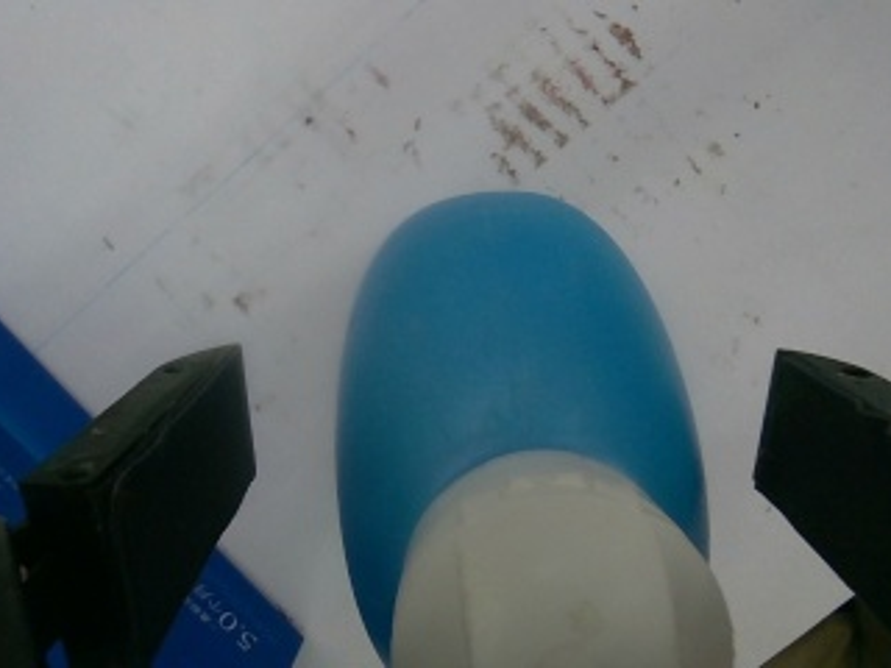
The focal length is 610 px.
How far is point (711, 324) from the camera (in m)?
0.242
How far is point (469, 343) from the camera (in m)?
0.077
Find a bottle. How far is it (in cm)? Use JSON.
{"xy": [522, 488], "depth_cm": 6.0}
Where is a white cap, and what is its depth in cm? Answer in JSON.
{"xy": [558, 577], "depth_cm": 5.2}
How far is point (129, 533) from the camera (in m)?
0.065
